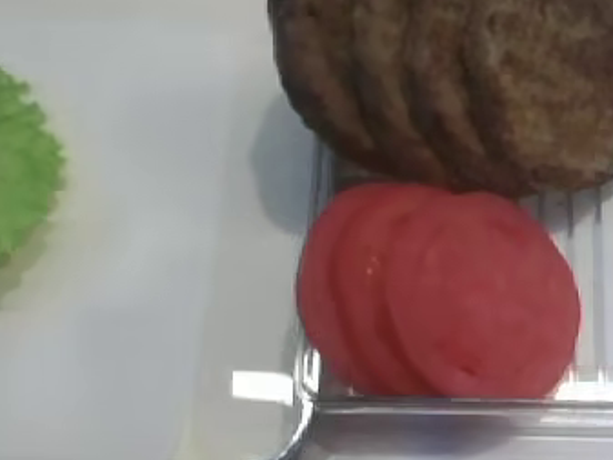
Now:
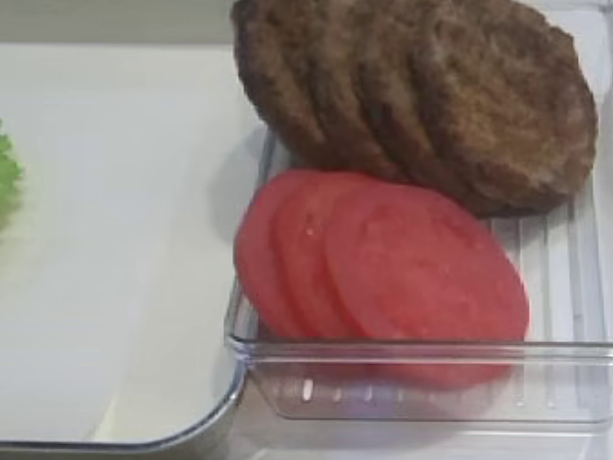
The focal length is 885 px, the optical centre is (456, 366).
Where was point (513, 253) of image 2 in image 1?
[565, 235]
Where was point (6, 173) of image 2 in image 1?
[46, 154]
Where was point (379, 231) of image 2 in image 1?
[435, 260]
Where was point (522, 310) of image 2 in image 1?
[574, 309]
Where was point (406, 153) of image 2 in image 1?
[458, 156]
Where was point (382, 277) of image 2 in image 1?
[441, 314]
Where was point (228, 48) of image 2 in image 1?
out of view
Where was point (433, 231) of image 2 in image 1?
[487, 242]
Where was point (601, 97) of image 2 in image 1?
out of view
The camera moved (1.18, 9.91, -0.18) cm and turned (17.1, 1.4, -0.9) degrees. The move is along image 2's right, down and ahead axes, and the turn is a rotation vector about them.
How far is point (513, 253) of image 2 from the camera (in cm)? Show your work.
In image 1: (565, 235)
Lens distortion: small
Without the rotation = (565, 235) rotated by (-17.1, -1.4, 0.9) degrees = (543, 503)
Shift in y = 503 - 253 = 250 px
Pixels from centre = 503 - 366 = 137 px
Depth = (focal length * move down - pixels from centre * move ahead) / shift = (885 * 9.91 - 137 * (-0.18)) / 250 = (8770.35 - (-24.66)) / 250 = 8795.01 / 250 = 35.2 cm
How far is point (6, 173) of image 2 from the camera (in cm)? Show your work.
In image 1: (46, 154)
Lens distortion: small
Without the rotation = (46, 154) rotated by (-17.1, -1.4, 0.9) degrees = (32, 415)
Shift in y = 415 - 173 = 242 px
Pixels from centre = 415 - 366 = 49 px
Depth = (focal length * move down - pixels from centre * move ahead) / shift = (885 * 9.91 - 49 * (-0.18)) / 242 = (8770.35 - (-8.82)) / 242 = 8779.17 / 242 = 36.3 cm
